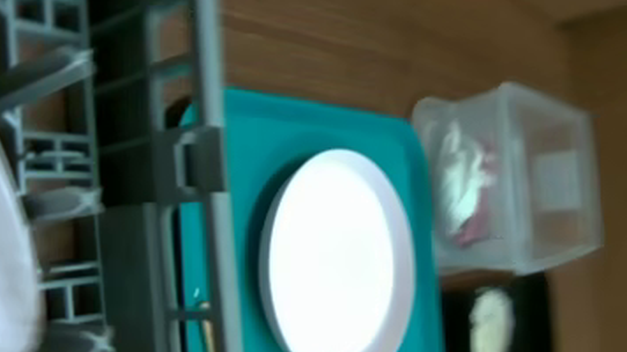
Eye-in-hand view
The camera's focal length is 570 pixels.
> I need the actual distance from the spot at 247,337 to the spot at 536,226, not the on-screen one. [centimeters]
Straight line: 54.9 centimeters.
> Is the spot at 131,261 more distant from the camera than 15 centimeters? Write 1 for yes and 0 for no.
1
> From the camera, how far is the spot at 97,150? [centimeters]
Approximately 30.1 centimeters.
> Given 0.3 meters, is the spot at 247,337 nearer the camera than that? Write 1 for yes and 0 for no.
0
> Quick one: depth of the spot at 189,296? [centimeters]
The spot at 189,296 sits about 35.3 centimeters away.
